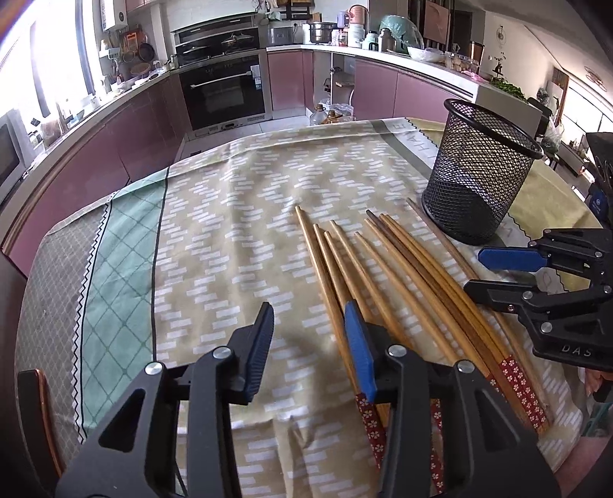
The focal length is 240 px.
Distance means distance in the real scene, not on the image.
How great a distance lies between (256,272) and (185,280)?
5.4cm

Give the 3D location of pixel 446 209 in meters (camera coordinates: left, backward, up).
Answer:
(-0.112, -0.166, 0.031)

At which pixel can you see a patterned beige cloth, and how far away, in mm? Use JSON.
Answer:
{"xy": [238, 229], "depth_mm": 178}

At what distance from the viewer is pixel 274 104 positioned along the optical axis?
2028 millimetres

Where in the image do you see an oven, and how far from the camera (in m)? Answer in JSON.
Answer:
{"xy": [226, 91], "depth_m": 1.767}

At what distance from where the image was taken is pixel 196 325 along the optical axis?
0.131 meters

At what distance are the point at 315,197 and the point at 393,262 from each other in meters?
0.088

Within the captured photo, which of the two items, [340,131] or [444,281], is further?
[340,131]

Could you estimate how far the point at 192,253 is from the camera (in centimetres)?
16.7

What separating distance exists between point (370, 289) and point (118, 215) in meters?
0.268

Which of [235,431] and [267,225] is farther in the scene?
[267,225]

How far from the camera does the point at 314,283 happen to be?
0.493 feet

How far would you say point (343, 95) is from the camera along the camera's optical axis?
142.1cm

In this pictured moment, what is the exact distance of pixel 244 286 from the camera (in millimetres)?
149

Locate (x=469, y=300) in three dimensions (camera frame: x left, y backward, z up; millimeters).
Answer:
(-110, -130, -36)

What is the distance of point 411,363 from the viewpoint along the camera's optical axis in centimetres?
6.9

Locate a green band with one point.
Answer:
(118, 268)

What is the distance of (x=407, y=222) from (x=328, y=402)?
14.7 cm

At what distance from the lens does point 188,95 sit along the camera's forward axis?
5.386 feet

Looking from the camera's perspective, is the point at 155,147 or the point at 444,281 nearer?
the point at 444,281
